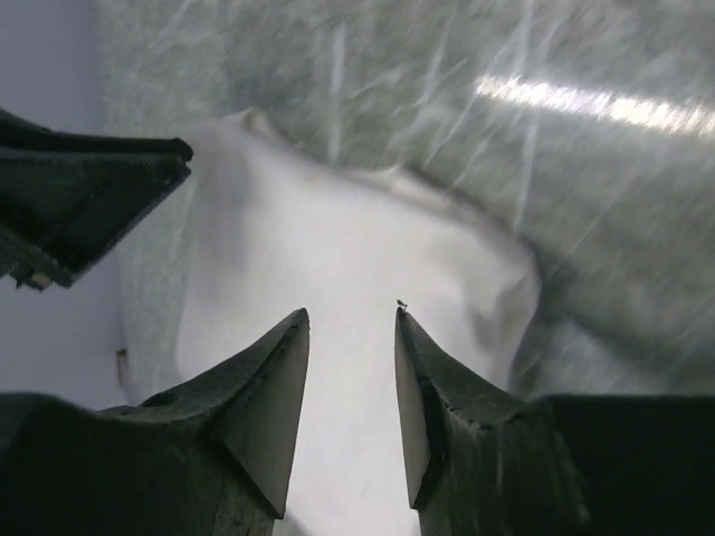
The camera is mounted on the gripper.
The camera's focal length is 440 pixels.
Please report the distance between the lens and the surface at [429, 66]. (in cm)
Approximately 16.9 cm.
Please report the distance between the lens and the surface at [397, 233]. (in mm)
Approximately 191 mm.
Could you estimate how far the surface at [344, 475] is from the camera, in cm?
Approximately 27.0 cm.
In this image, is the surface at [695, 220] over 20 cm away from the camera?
No.
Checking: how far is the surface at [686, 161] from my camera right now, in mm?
Approximately 114 mm.
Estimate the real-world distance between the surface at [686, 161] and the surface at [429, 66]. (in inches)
Approximately 3.7 in.
